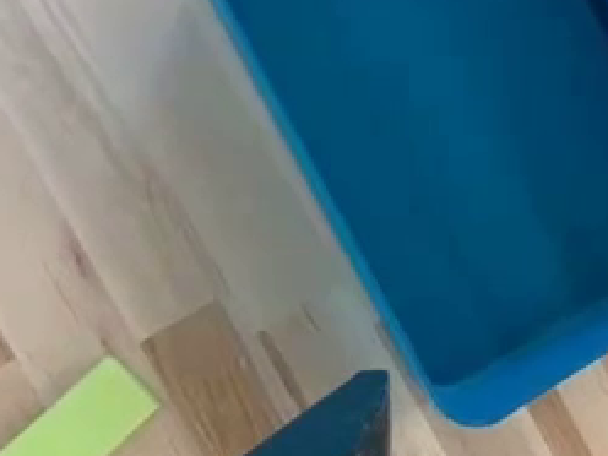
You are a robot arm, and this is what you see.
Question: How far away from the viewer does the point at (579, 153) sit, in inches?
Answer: 15.1 inches

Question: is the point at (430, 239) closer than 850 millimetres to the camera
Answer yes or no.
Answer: yes

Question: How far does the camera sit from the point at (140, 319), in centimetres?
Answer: 36.1 centimetres

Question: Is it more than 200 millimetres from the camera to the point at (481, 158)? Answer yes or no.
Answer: yes

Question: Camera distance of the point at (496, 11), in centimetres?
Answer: 39.3 centimetres

